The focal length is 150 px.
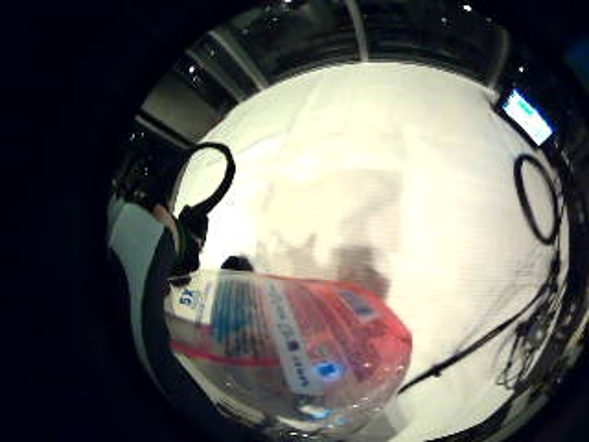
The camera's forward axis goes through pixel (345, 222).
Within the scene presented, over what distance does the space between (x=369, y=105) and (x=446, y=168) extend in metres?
0.151

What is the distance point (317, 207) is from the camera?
0.178 m

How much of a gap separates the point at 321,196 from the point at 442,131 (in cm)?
18.9

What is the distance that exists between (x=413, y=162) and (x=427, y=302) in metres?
0.158

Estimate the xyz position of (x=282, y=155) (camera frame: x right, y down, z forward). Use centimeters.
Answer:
(-9.9, -10.6, 21.0)

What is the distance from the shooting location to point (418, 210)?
0.488ft

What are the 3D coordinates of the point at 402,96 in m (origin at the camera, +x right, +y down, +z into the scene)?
(0.093, -0.208, 0.178)

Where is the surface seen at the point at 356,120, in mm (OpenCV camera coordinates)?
(16, -150, 188)

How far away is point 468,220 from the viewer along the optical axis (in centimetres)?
13.2

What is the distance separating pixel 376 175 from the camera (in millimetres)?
167

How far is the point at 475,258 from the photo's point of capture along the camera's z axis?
122 mm

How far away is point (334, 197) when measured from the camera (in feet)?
0.572

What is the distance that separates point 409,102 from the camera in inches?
6.82

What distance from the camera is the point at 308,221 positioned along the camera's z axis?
0.583 feet

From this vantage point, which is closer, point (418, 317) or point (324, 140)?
point (418, 317)

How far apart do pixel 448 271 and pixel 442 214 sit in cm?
6.2

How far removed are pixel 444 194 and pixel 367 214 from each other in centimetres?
9.2

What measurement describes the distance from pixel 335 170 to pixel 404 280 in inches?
5.88

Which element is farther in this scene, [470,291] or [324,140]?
[324,140]

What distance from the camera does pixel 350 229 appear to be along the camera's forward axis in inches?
6.43
